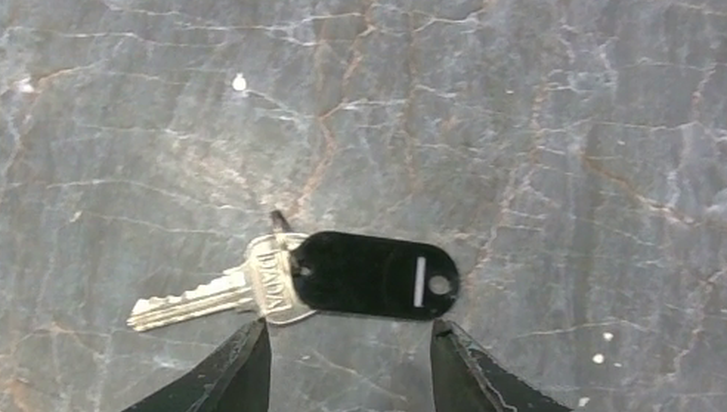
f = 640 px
<question>Measure the straight-line distance from point (353, 71) to point (355, 143). In inches, please.</question>
<answer>0.9</answer>
<question>Looking at this photo, what's the depth of point (582, 300) (inches)?</question>
<answer>7.5</answer>
<question>What depth does the camera see point (231, 22) at (inches)?</question>
<answer>7.5</answer>
